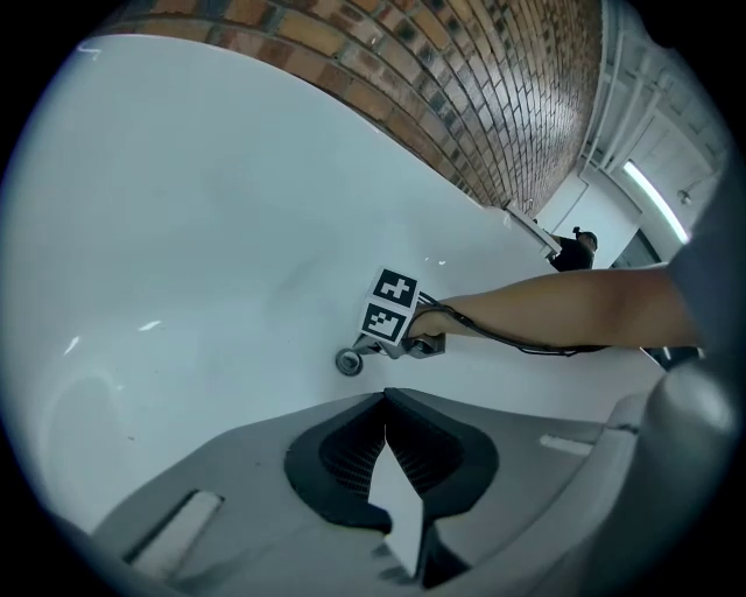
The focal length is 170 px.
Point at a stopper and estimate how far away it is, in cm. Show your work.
Location: (347, 363)
Edge pixels: (338, 352), (359, 373)
Apparent span = sqrt((359 - 338)^2 + (373 - 352)^2) = 30 px
Real span: about 6.4 cm
Depth = focal length * real span / apparent span = 170 * 6.4 / 30 = 36.3 cm
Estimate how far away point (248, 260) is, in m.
0.279
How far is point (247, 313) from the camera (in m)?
0.299
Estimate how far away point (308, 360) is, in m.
0.342
